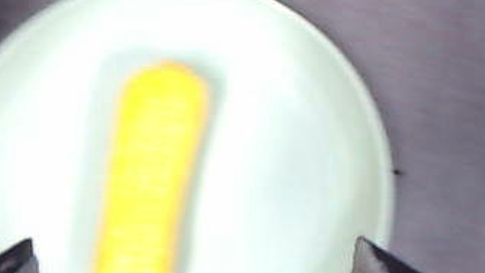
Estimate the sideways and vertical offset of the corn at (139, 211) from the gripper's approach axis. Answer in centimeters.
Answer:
In the tool frame, pointing the fingers straight at the corn at (139, 211) calls for a shift of 2.4 centimeters to the left and 6.4 centimeters down.
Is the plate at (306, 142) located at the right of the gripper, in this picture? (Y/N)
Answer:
Y
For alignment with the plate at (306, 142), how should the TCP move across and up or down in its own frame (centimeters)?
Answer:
The sideways and vertical offset from the gripper's axis to the plate at (306, 142) is 5.3 centimeters to the right and 5.3 centimeters down.
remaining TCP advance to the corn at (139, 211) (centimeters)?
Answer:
In the gripper's forward direction, the gap from the tips to the corn at (139, 211) measures 13.6 centimeters.
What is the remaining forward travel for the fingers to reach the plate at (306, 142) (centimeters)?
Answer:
Along where the gripper points, the separation between its tips and the plate at (306, 142) is 18.5 centimeters.
